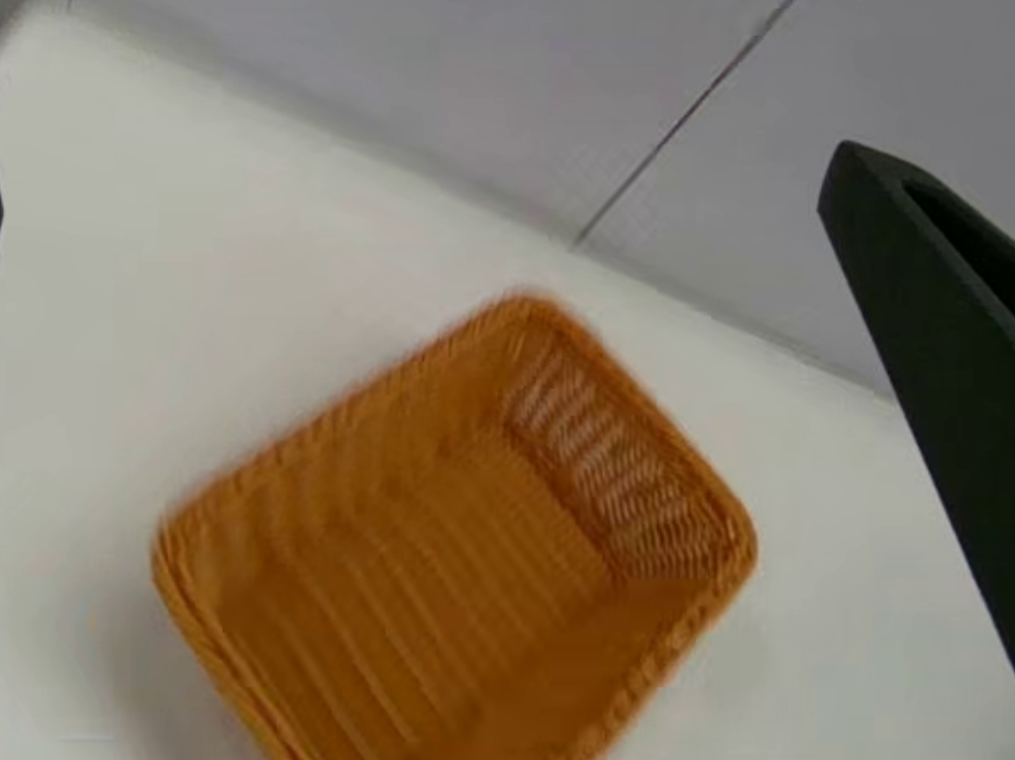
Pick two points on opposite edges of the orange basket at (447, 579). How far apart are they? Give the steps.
True size ~ 19.5 cm
Edges: (338, 403), (597, 759)
Size in pixels = sqrt((597 - 338)**2 + (759 - 403)**2) = 440 px
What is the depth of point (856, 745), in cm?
62.6
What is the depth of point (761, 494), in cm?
71.7
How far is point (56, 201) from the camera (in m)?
0.657
